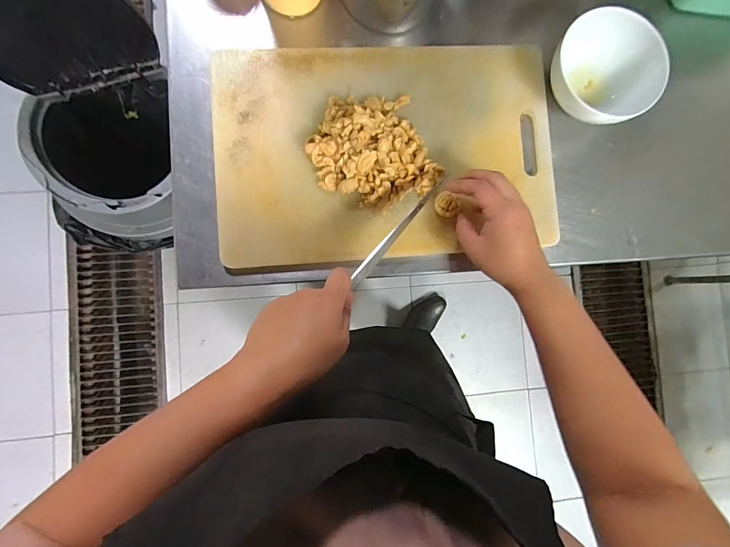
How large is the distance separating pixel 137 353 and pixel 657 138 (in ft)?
5.853

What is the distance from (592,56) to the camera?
0.451 meters

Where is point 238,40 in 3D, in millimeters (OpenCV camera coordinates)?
(-154, -285, 436)

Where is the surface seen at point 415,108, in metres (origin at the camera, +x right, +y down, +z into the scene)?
(0.060, -0.199, 0.431)

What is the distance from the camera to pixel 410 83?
434 millimetres

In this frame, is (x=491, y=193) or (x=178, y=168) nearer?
(x=491, y=193)

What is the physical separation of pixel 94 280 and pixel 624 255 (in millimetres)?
1600

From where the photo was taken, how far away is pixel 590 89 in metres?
0.461

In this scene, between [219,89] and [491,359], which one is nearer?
[219,89]

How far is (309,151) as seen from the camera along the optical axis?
1.298 feet

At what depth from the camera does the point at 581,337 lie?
1.026ft

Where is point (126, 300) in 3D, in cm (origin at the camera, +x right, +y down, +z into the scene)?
(-97.4, 10.9, 146.0)

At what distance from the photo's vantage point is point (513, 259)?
1.159ft

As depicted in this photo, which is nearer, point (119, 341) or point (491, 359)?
point (491, 359)

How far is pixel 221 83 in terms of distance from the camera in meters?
0.413

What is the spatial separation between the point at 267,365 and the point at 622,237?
18.18 inches

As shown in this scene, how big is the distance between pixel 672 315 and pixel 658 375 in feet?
0.815

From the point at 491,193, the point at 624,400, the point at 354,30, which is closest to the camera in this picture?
the point at 624,400

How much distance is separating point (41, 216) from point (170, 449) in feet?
4.787

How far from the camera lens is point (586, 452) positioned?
0.971ft

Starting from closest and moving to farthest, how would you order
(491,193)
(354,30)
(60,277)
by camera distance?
(491,193), (354,30), (60,277)

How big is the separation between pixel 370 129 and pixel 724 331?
6.392ft

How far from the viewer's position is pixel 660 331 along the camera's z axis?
4.718ft
